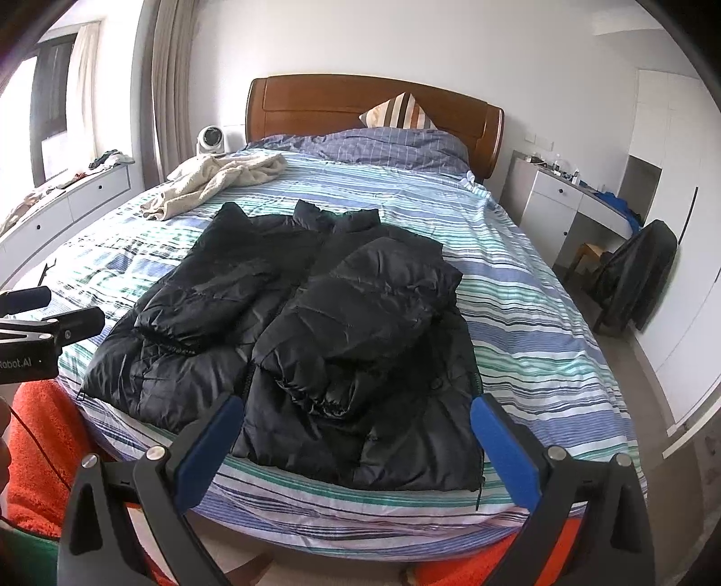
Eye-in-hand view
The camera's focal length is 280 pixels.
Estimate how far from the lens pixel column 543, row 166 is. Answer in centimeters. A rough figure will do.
138 centimeters.
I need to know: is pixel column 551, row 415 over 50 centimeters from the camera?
no
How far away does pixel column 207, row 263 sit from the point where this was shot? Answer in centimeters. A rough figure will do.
It's about 38 centimeters away.
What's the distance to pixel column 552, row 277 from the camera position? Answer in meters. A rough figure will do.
About 0.70 meters.
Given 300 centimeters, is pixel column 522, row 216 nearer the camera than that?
yes
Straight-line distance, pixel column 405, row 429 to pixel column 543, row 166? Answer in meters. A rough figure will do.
It's about 2.00 meters.
